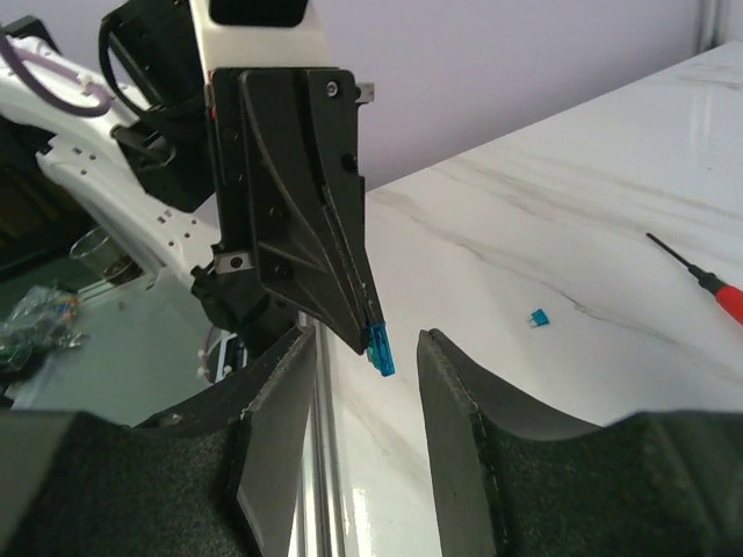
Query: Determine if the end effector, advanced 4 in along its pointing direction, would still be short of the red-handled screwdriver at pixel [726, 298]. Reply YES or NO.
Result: YES
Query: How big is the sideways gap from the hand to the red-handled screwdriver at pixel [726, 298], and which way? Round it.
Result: right: 12 in
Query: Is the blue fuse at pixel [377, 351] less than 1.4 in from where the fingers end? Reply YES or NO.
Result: YES
